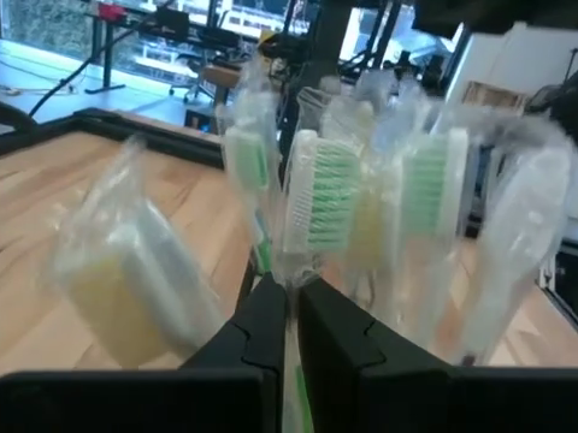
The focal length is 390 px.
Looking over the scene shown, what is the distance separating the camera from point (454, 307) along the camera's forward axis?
433mm

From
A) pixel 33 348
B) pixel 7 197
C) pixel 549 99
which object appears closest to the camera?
pixel 33 348

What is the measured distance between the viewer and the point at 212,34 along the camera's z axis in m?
3.61

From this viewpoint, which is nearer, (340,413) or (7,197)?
(340,413)

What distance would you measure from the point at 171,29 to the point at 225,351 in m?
4.23

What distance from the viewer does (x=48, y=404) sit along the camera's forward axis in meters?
0.03

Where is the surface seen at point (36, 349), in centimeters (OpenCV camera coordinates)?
(-16.7, 8.8, 24.1)

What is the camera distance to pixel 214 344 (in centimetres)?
6.4

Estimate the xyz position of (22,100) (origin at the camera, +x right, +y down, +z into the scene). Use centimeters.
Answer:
(-235.4, -102.6, 323.4)

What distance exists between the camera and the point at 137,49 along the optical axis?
414.7 cm

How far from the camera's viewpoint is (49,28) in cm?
420.8

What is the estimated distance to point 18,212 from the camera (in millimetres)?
373

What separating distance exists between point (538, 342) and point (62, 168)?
58.7 cm

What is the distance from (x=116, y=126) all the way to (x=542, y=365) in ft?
2.17

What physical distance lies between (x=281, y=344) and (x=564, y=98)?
63.1 cm

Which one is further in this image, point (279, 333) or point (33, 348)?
point (33, 348)

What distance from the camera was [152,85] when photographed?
4.25m
